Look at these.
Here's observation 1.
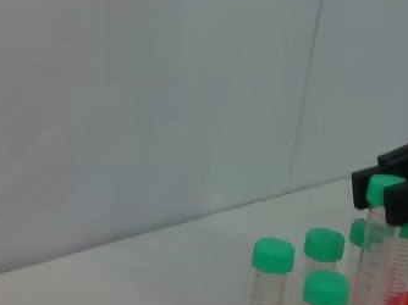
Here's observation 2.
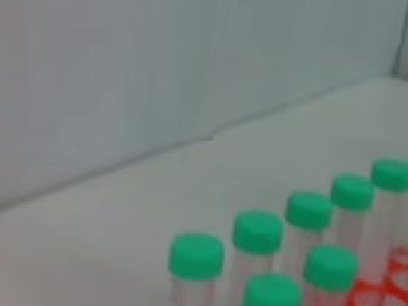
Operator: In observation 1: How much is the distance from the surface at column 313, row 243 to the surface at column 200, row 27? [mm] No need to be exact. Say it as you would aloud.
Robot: two hundred seventy-six millimetres
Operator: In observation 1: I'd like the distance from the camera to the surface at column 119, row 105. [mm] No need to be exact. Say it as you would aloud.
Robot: five hundred eighty-four millimetres
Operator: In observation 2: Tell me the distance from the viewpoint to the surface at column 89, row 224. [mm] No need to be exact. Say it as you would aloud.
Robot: six hundred ten millimetres
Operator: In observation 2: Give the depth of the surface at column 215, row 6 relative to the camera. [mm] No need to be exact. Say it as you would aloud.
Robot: seven hundred twenty millimetres
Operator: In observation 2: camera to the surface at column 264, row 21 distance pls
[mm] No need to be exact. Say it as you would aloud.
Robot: seven hundred eighty-six millimetres
